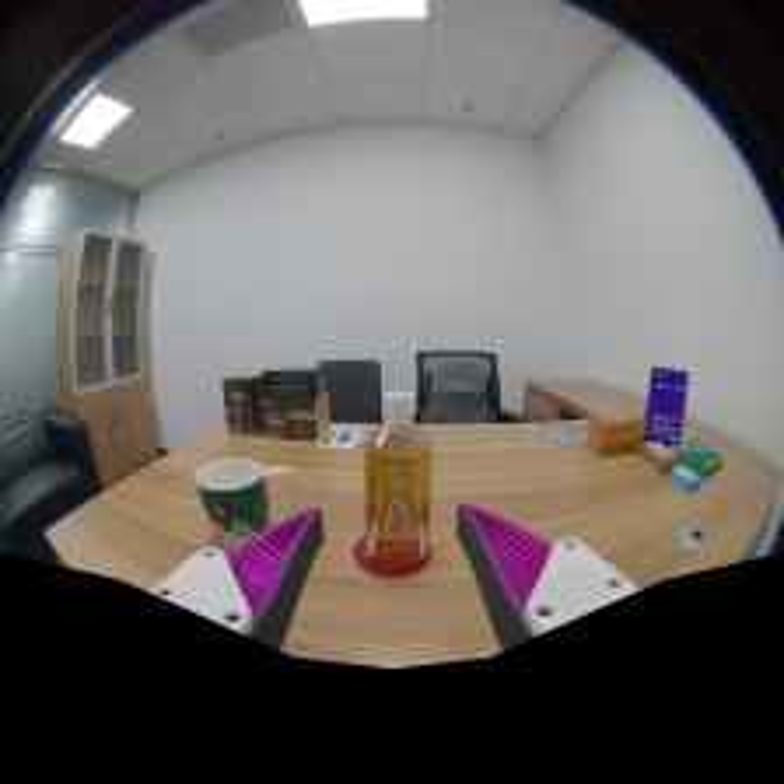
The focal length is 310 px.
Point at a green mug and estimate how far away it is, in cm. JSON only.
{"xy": [232, 491], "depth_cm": 26.8}
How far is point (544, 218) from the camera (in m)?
1.576
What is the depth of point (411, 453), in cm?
26.3
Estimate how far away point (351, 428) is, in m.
0.795
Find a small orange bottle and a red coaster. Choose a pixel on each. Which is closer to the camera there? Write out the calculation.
Small orange bottle: at (397, 456), depth ≈ 26.3 cm
Red coaster: at (362, 551), depth ≈ 31.5 cm
Compare the depths: 26.3 < 31.5
Closer: small orange bottle
